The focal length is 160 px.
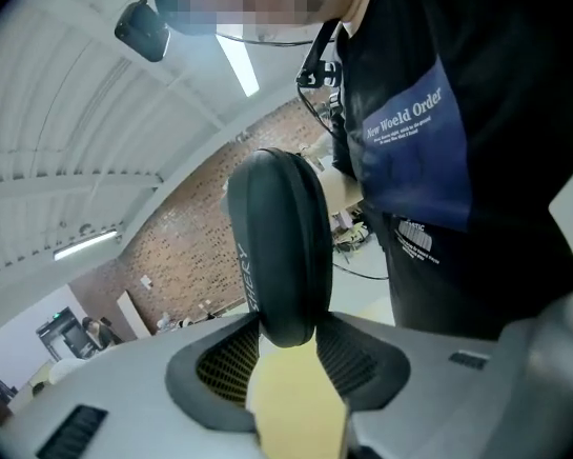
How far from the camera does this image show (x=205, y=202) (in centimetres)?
244.1

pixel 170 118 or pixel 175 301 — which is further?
pixel 175 301

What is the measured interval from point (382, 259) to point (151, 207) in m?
3.829

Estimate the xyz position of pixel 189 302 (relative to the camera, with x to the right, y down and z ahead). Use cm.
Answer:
(-205.9, 154.3, 288.8)

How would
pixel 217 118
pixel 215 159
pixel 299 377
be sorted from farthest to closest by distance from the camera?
pixel 215 159, pixel 217 118, pixel 299 377

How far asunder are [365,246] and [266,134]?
2227 mm

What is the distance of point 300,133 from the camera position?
2197mm

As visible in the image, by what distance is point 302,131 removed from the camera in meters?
2.188

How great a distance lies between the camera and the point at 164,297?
9.355 feet

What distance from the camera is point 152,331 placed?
3.020m

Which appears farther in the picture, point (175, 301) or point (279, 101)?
point (175, 301)

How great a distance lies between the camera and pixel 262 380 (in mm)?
483

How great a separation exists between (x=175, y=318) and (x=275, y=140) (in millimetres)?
4283

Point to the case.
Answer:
(279, 241)

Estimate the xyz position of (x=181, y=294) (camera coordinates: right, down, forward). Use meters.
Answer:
(-2.211, 1.348, 2.840)

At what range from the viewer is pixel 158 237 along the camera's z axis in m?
2.578

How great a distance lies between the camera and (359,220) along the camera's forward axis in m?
2.280

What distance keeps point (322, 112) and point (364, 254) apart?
221.1 centimetres
